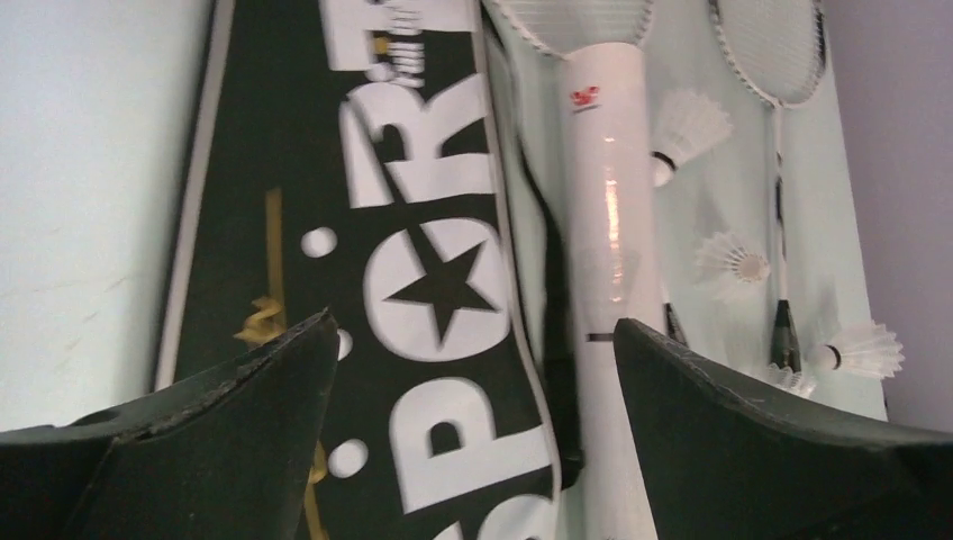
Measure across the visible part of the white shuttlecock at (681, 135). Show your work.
Real size ≈ 5.7 cm
Edges: (660, 108), (697, 157)
Apparent size = √((697 - 660)² + (157 - 108)²) = 61 px
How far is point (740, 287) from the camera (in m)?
0.48
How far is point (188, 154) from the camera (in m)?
0.27
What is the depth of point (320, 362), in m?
0.14
